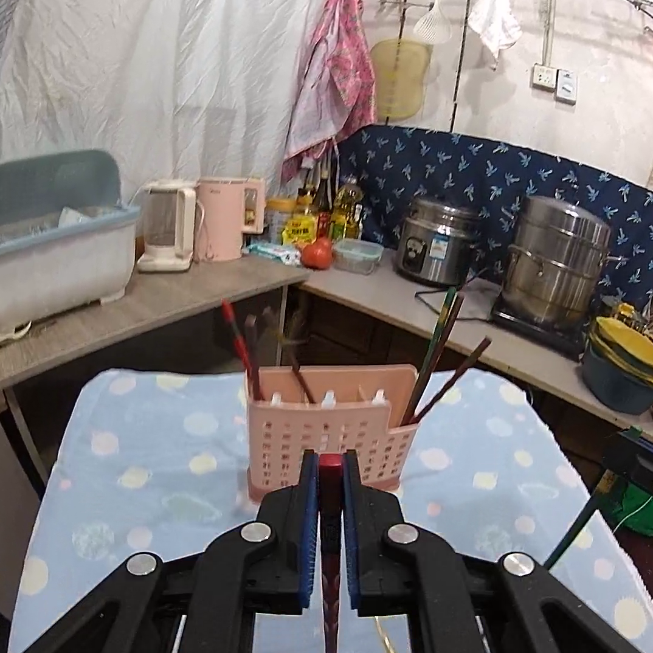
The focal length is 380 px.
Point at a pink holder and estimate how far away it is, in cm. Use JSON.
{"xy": [290, 427], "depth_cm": 35.6}
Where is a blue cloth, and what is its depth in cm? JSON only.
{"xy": [398, 163], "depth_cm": 130.2}
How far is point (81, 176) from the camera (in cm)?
61.0
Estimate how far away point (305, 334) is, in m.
1.216
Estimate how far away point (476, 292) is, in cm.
117.7
